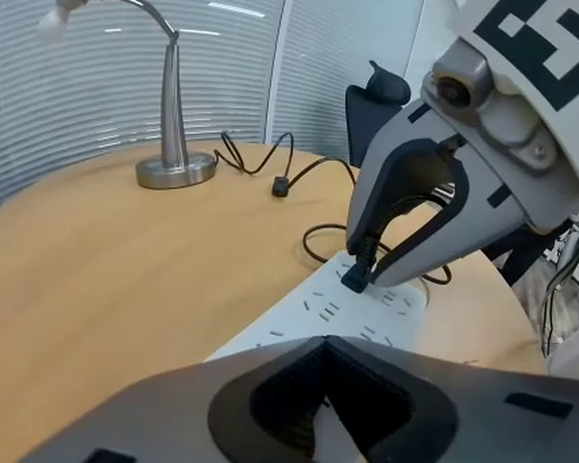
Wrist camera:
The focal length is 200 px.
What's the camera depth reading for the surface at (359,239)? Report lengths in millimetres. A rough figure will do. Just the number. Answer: 136
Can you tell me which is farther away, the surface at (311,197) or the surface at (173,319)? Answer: surface at (311,197)
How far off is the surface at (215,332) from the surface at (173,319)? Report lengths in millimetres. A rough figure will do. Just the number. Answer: 36
